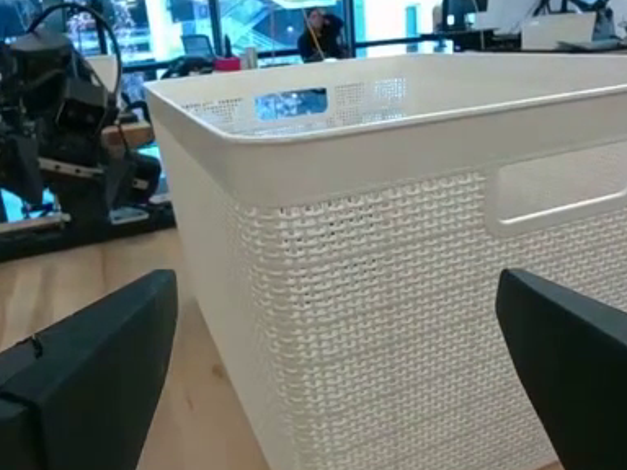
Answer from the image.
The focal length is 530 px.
### From the tips of the fingers, how far forward along the approach axis is the basket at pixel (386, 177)? (in millimeters)
95 mm

### Compared with the jaws, is the basket on the left or the right?
Right

